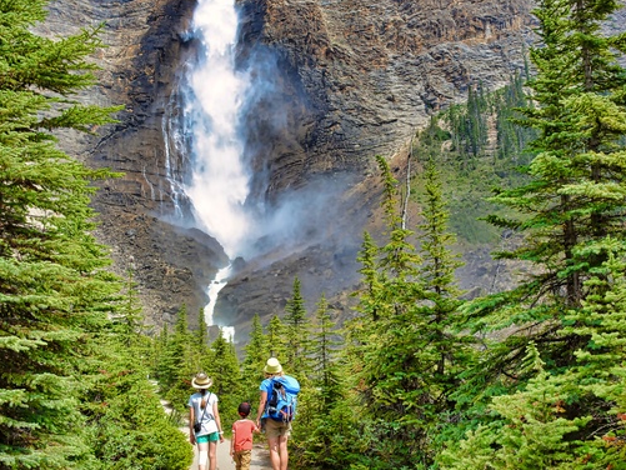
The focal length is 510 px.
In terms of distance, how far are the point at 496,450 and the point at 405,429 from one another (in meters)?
5.51

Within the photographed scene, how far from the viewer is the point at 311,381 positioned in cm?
1925

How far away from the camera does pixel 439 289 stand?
37.3ft

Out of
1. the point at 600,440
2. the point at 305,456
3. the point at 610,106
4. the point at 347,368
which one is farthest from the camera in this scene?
the point at 347,368

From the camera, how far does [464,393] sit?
8.63 meters

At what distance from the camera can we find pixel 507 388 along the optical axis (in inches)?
299

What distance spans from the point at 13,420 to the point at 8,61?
415 cm

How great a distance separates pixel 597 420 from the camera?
268 inches

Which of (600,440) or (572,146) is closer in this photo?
(600,440)

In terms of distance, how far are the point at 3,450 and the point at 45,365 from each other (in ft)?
3.31

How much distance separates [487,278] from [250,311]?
34.5 meters

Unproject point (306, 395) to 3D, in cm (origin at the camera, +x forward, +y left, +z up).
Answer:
(1547, 18, -477)

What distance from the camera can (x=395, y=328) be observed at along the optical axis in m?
11.5

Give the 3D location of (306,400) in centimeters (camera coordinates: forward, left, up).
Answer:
(1518, 18, -482)

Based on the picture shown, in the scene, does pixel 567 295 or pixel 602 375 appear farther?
pixel 567 295

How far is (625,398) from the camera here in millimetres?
4925

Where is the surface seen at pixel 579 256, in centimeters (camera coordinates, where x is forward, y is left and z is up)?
(764, -397, -32)

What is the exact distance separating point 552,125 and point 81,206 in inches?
274

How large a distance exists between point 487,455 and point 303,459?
8.77 m

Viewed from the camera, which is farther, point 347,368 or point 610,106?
point 347,368

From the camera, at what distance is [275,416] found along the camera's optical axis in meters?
9.24

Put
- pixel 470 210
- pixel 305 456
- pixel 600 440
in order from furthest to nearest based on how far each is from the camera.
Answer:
pixel 470 210
pixel 305 456
pixel 600 440

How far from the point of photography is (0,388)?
212 inches
